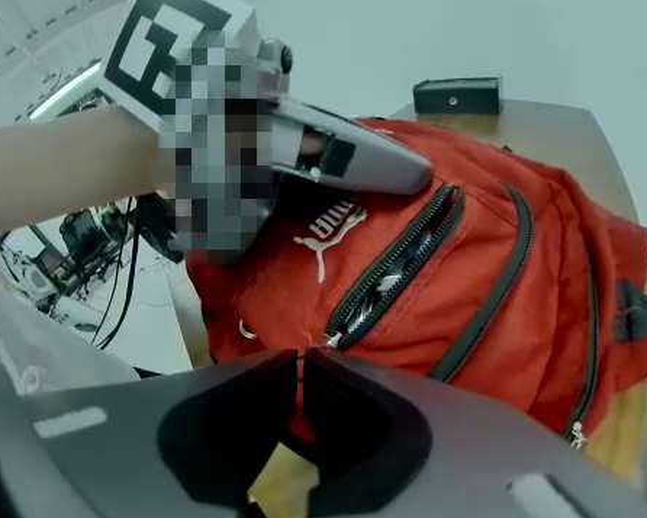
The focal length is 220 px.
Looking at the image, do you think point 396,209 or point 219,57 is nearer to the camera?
point 219,57

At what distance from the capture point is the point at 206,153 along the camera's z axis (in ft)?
0.288

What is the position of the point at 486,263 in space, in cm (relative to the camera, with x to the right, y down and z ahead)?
(10.5, 0.4, 12.5)

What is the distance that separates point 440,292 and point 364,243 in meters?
0.055

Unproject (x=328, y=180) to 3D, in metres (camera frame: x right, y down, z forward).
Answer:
(0.003, -0.042, 0.113)

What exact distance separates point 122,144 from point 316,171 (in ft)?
0.357

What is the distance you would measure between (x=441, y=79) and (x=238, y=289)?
2.975 feet

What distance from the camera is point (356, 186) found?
0.397 feet

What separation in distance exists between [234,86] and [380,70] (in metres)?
0.956

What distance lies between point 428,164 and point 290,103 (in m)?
0.090

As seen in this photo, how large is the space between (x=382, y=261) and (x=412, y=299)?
0.091ft

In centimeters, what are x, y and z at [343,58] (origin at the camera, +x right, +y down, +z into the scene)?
(9.9, -83.9, 72.0)

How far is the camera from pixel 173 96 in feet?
0.221

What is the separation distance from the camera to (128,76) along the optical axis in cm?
5.8

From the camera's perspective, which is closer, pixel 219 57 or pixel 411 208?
pixel 219 57

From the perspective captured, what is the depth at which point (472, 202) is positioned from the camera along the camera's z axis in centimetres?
13.8

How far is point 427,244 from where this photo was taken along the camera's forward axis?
5.15 inches

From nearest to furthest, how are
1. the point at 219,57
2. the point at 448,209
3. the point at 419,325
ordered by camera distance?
the point at 219,57 → the point at 419,325 → the point at 448,209

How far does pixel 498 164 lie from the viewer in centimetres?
15.8

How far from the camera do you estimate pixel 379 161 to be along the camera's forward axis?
0.112 meters

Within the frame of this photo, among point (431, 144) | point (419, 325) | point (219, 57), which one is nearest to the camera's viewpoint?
point (219, 57)

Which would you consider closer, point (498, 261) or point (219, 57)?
point (219, 57)

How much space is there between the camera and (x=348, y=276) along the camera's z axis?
5.32 inches
